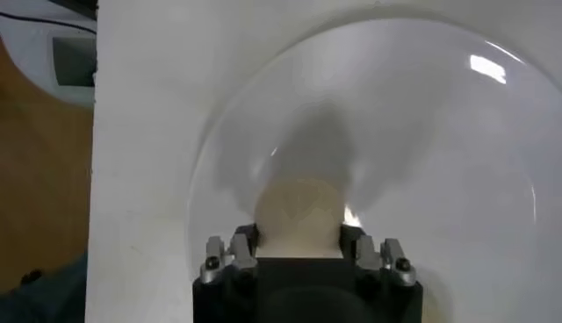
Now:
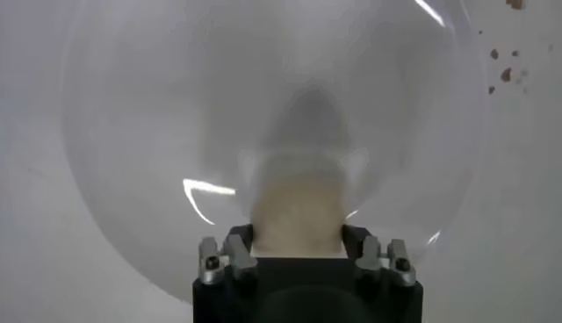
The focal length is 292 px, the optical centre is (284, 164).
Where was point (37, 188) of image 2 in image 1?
[142, 269]
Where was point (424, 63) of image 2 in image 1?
[534, 181]
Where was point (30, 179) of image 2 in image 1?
[137, 260]
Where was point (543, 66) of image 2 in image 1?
out of view
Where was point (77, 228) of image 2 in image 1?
[174, 311]
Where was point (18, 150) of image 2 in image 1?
[130, 232]
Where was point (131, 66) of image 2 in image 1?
[250, 168]
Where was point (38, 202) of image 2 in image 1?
[141, 282]
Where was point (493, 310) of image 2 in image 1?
out of view
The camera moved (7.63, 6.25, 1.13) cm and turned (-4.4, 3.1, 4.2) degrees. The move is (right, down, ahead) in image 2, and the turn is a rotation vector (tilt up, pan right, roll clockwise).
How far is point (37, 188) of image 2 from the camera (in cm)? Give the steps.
Same point in image 1: (142, 269)
Lens distortion: small
With the camera's turn undone = (142, 269) rotated by (4.4, -3.1, -4.2) degrees = (133, 257)
Parallax in x = 133 - 37 = 96 px
Pixels from centre = 133 - 284 = -151 px
Depth = (focal length * move right - pixels from centre * move ahead) / parallax = (292 * 7.63 - (-151) * 1.13) / 96 = (2227.96 - (-170.63)) / 96 = 2398.59 / 96 = 25.0 cm
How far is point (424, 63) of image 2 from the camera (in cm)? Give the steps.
Same point in image 1: (534, 181)
Lens distortion: small
With the camera's turn undone = (534, 181) rotated by (4.4, -3.1, -4.2) degrees = (508, 141)
Parallax in x = 508 - 424 = 84 px
Pixels from centre = 508 - 284 = 224 px
Depth = (focal length * move right - pixels from centre * move ahead) / parallax = (292 * 7.63 - 224 * 1.13) / 84 = (2227.96 - 253.12) / 84 = 1974.84 / 84 = 23.5 cm
